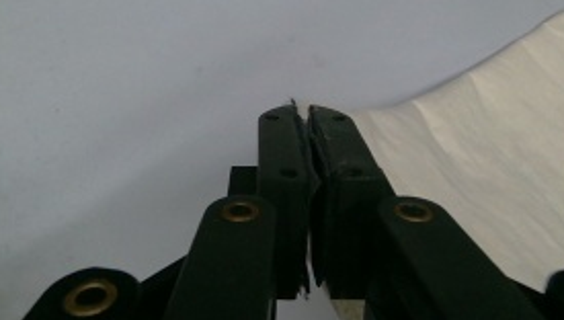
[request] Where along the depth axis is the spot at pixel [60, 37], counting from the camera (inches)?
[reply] 9.2 in
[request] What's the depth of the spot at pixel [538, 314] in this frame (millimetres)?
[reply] 55 mm
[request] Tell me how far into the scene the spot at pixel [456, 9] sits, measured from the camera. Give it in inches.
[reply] 10.5 in
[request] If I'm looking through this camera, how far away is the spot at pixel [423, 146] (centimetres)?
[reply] 23.2 cm
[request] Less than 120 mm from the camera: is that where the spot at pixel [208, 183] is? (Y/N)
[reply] N
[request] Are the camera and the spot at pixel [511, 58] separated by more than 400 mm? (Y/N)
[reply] N
